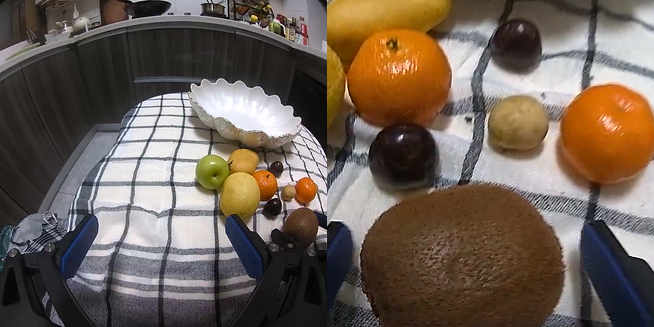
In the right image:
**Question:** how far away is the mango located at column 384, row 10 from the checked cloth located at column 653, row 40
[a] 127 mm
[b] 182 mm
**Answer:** b

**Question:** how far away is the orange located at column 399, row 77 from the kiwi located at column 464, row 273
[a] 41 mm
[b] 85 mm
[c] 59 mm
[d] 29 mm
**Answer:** b

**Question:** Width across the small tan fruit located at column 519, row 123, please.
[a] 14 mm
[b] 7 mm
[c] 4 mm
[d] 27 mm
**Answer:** d

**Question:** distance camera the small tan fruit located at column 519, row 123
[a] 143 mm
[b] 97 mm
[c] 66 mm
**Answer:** a

